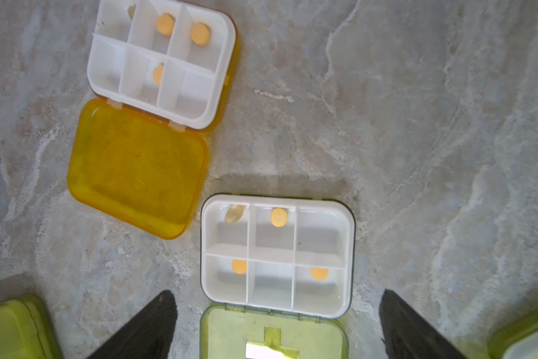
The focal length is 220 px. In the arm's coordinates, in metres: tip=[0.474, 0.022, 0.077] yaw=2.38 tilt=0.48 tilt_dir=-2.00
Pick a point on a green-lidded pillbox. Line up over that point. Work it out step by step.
Green-lidded pillbox: pixel (277, 254)
Where the gripper would land: (288, 254)
Error right in the picture ≈ -0.008 m
Error up in the picture ≈ -0.001 m
Picture right, in the arm's axes = (cos(yaw), sin(yaw)) = (cos(2.38), sin(2.38)) = (-0.724, 0.690)
Picture up, in the arm's axes = (-sin(yaw), cos(yaw)) = (-0.690, -0.724)
Move = error right * picture right + error up * picture up = -0.008 * (-0.724, 0.690) + (-0.001) * (-0.690, -0.724) = (0.006, -0.005) m
Goal = tip + move = (0.474, 0.022) + (0.006, -0.005) = (0.480, 0.017) m
Distance to move = sqrt(0.006^2 + (-0.005)^2) = 0.008 m
Lined up to begin with (within 0.02 m)? 0.008 < 0.02, so yes
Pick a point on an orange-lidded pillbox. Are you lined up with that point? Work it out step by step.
Orange-lidded pillbox: pixel (158, 54)
Where the gripper would land: (288, 254)
Error right in the picture ≈ -0.084 m
Error up in the picture ≈ 0.122 m
Picture right, in the arm's axes = (cos(yaw), sin(yaw)) = (cos(2.38), sin(2.38)) = (-0.724, 0.690)
Picture up, in the arm's axes = (-sin(yaw), cos(yaw)) = (-0.690, -0.724)
Move = error right * picture right + error up * picture up = -0.084 * (-0.724, 0.690) + 0.122 * (-0.690, -0.724) = (-0.023, -0.146) m
Goal = tip + move = (0.474, 0.022) + (-0.023, -0.146) = (0.451, -0.124) m
Distance to move = sqrt((-0.023)^2 + (-0.146)^2) = 0.148 m
Lined up (within 0.02 m)? 0.148 >= 0.02, so no
